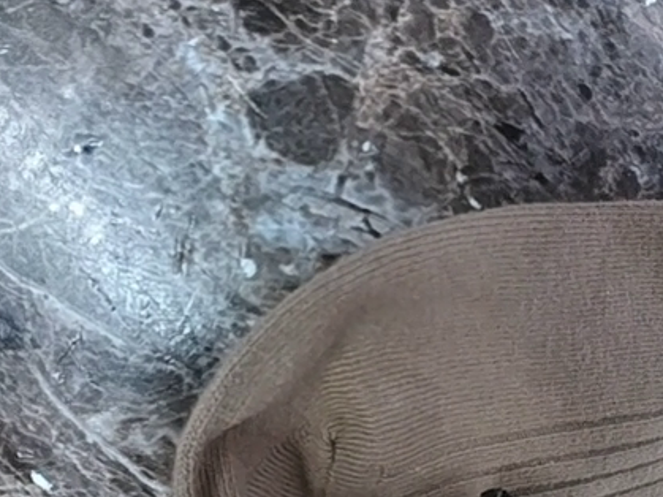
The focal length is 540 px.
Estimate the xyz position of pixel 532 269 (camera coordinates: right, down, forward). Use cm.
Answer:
(3.4, 0.3, 8.8)

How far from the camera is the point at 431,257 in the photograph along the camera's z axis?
0.084m

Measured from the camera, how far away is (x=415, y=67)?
0.285 feet

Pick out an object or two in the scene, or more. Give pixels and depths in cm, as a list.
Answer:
- tan sock (557, 349): 9.1 cm

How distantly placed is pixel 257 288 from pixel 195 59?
4.0 centimetres

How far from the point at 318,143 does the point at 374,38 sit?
0.066ft

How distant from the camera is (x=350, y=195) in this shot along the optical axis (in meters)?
0.089

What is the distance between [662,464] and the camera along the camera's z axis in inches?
3.78

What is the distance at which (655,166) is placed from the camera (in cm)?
9.1

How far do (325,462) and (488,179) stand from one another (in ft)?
0.184

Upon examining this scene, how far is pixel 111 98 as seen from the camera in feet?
0.278

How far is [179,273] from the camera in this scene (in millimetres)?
89

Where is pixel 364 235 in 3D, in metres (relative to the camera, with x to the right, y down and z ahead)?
(0.006, -0.002, 0.090)

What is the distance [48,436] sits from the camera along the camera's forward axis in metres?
0.092

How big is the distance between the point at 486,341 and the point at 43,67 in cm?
9.1
